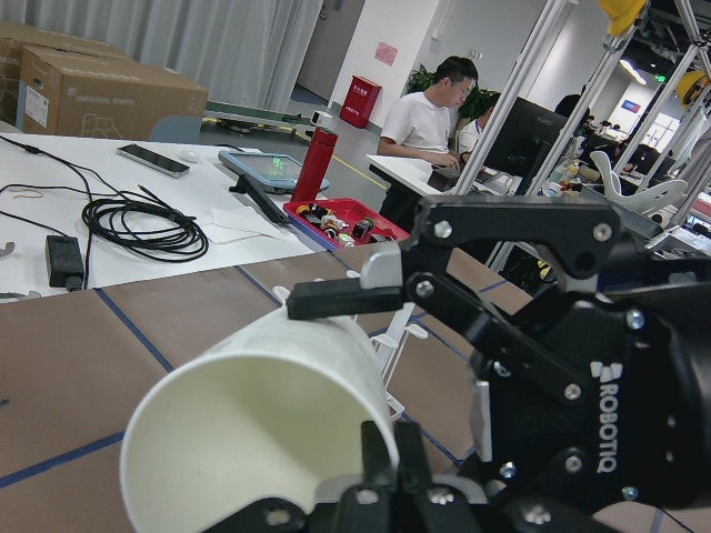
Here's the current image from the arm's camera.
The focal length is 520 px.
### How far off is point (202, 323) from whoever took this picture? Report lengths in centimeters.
~72 cm

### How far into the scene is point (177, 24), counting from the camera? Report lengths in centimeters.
~368 cm

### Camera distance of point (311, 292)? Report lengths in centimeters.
~17 cm

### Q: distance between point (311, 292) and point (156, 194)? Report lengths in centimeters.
~110 cm

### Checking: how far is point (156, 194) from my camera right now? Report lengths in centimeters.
~116 cm

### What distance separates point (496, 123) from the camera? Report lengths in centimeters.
~127 cm

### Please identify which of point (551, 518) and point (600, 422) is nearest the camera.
point (551, 518)

